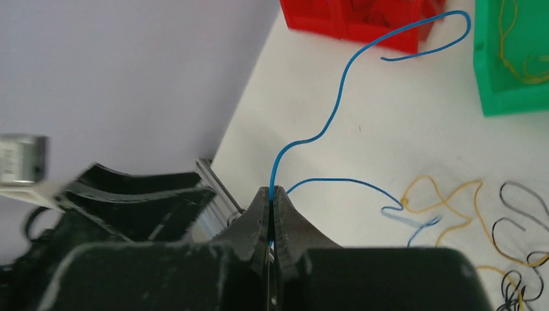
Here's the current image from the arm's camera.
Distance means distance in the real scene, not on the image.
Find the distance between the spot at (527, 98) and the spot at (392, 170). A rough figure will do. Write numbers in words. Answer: Sixteen centimetres
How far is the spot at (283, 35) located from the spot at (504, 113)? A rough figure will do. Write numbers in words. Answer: Forty centimetres
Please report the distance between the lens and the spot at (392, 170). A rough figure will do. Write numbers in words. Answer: Thirty-eight centimetres
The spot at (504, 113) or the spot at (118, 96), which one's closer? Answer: The spot at (504, 113)
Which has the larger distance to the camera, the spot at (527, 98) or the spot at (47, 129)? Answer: The spot at (47, 129)
